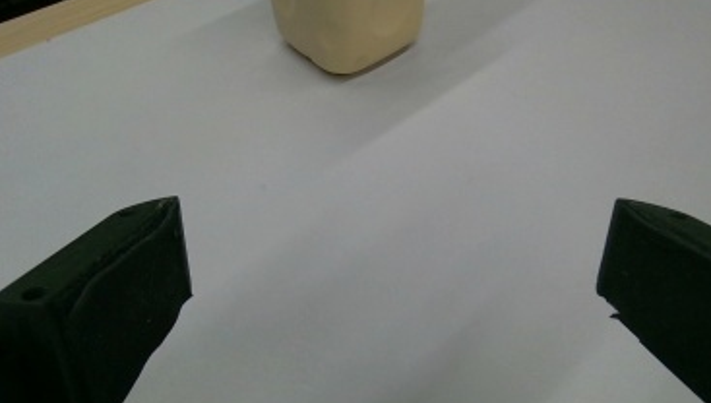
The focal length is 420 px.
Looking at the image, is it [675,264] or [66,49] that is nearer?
[675,264]

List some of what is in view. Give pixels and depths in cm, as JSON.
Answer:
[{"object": "cup", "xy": [349, 18], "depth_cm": 23.9}]

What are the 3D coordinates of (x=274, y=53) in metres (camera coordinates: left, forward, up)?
(0.056, 0.295, 0.103)

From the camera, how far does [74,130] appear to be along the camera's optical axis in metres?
0.26

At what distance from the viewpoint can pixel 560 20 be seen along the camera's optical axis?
1.003ft

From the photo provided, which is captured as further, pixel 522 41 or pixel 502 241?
pixel 522 41

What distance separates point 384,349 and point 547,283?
0.08 m

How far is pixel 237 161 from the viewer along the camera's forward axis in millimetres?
236

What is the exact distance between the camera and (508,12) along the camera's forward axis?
0.31 metres

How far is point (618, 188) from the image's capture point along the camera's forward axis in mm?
215

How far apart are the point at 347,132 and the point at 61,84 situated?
199mm

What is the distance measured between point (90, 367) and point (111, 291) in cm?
1.2

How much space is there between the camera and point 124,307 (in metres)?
0.07

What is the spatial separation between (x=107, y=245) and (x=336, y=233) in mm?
138

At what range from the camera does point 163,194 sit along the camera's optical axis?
224 mm

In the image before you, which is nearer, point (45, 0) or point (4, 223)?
point (4, 223)

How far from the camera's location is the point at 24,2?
156.8 centimetres

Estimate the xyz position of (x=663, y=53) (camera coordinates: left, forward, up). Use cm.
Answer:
(-20.8, 28.0, 10.0)
